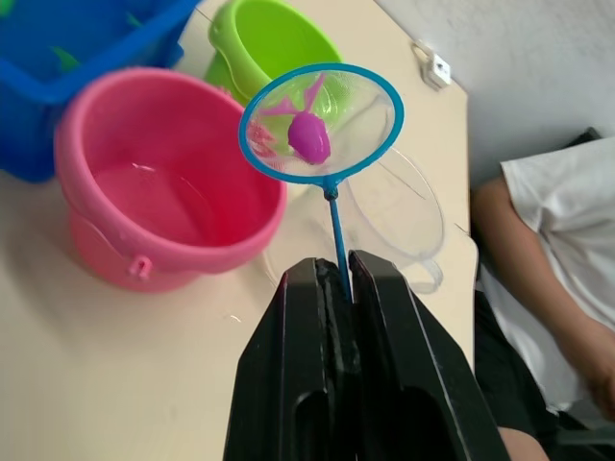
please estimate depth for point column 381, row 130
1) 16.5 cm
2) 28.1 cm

1

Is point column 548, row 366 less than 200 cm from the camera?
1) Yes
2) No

1

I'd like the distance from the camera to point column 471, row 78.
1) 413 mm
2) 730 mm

2

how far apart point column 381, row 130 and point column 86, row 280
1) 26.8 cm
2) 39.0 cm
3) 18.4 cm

3

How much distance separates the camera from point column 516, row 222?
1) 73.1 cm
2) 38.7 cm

1

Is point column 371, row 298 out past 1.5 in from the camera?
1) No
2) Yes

2

